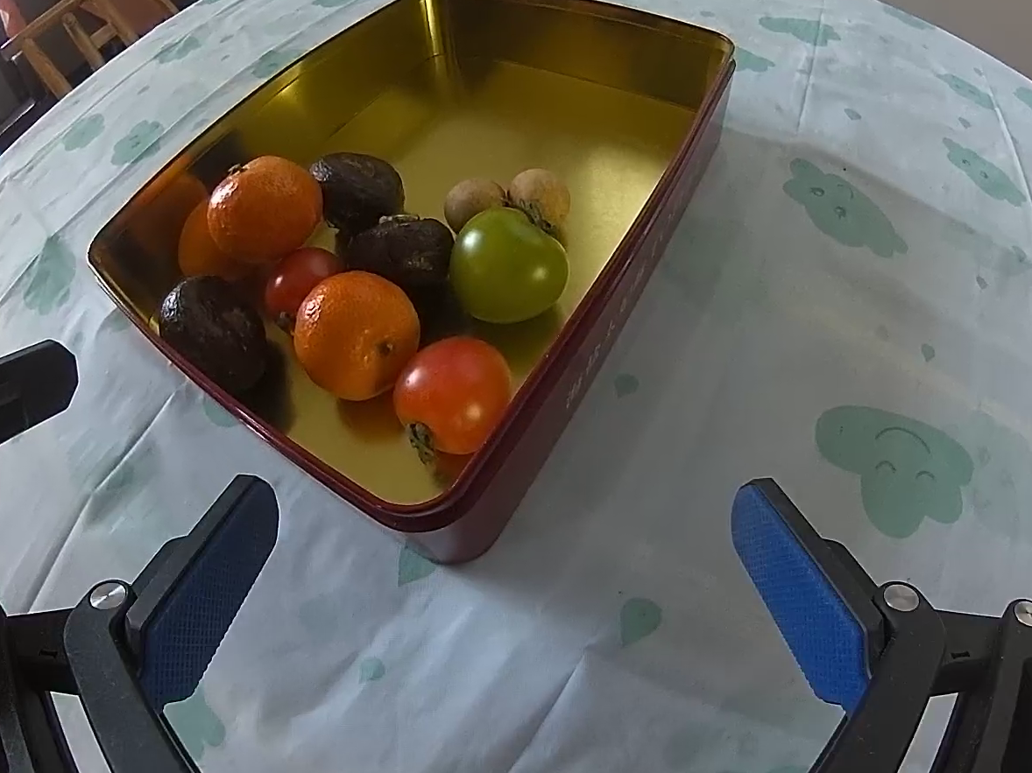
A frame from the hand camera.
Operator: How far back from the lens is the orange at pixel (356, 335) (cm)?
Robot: 14.9
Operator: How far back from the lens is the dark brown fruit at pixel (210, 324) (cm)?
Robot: 15.2
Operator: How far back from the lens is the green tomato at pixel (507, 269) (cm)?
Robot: 16.5
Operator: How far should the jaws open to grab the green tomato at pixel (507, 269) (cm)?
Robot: 3.7
